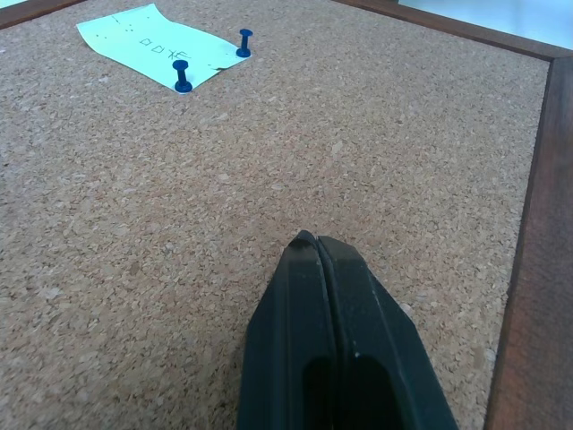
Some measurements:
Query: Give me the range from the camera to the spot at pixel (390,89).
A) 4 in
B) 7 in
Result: B
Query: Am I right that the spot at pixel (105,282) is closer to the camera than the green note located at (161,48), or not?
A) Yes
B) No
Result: A
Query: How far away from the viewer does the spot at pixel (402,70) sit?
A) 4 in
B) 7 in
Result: B
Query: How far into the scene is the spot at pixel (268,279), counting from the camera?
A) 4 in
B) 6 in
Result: A
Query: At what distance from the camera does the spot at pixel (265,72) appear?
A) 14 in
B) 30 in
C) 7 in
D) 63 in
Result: C
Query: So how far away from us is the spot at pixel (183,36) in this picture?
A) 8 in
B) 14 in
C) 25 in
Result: A
